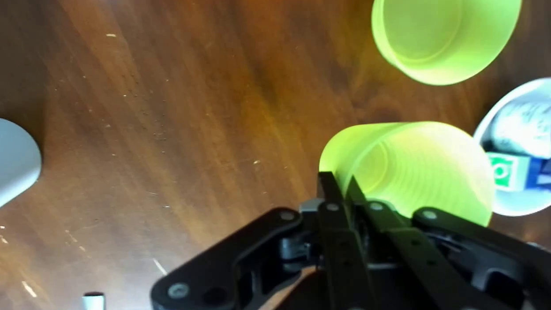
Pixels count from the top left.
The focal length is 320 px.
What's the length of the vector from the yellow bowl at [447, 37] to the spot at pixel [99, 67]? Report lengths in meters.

approximately 0.325 m

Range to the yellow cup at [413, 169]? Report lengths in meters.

approximately 0.205 m

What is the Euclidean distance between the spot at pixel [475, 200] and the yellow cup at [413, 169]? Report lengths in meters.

approximately 0.048 m

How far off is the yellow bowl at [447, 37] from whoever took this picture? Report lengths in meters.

approximately 0.314 m

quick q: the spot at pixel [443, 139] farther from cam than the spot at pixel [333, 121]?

no

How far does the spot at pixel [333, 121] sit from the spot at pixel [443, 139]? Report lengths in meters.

approximately 0.162 m

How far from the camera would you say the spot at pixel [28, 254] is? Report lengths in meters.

approximately 0.321 m

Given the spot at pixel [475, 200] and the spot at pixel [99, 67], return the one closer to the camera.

the spot at pixel [475, 200]

